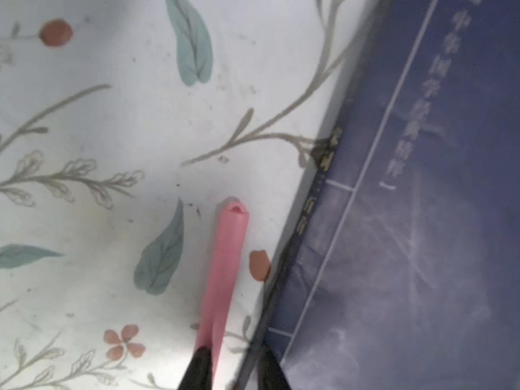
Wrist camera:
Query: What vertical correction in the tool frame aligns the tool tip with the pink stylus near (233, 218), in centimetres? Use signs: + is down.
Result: -4.5
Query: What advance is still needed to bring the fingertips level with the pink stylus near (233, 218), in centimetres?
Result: 1.4
